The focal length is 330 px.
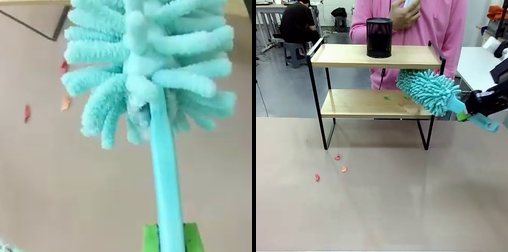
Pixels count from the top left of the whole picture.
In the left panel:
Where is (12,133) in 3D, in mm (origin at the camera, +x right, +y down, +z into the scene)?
(-206, 11, 582)

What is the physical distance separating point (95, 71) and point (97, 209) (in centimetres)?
33.7

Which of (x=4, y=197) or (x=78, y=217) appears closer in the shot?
(x=78, y=217)

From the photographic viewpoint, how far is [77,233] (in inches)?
18.29

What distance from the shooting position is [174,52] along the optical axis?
0.135 m

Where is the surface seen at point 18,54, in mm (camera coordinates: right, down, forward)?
(-204, -139, 608)

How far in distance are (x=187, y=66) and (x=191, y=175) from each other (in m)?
0.273

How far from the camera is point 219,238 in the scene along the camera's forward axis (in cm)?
35.9

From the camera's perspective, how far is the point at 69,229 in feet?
1.553

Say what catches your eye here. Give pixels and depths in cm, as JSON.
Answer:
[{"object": "duster", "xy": [145, 37], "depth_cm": 13.3}]

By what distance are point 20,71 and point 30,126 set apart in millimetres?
113

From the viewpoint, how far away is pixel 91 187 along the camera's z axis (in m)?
0.466

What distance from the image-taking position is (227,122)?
1.256 ft

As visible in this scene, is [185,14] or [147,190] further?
[147,190]

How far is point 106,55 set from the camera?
14.3 centimetres

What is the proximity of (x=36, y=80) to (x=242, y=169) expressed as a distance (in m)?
0.382

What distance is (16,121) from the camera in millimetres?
582
